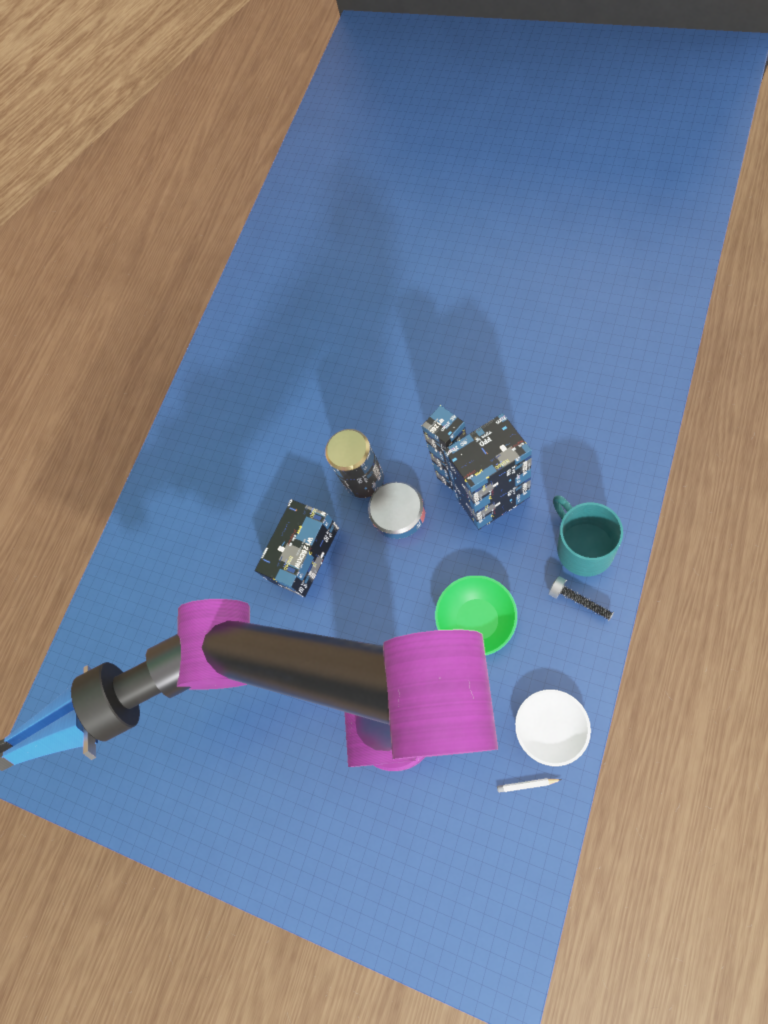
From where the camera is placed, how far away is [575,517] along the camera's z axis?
983 mm

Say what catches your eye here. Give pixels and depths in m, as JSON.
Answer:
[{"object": "bowl", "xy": [478, 610], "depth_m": 1.007}, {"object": "can", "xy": [396, 510], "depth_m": 1.049}]

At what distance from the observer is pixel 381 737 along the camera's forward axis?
0.693m

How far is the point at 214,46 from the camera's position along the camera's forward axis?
2604mm

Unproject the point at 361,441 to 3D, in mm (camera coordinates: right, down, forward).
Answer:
(-32, -102, 1000)

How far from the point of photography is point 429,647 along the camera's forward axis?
0.533 metres

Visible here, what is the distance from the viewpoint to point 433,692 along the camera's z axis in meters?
0.522

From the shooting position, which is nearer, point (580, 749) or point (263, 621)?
point (580, 749)

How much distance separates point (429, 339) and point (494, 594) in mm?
457

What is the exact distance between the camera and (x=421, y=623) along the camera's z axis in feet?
3.347

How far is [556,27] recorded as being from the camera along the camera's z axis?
1361 millimetres

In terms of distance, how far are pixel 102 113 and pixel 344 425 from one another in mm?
2111

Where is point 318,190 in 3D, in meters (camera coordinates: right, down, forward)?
(-0.126, -0.620, 1.335)

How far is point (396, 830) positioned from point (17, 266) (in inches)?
92.45

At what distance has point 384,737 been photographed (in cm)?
68.2

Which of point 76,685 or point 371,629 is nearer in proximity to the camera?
point 76,685

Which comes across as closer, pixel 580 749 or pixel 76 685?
pixel 76 685

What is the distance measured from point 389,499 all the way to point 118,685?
46.4 centimetres
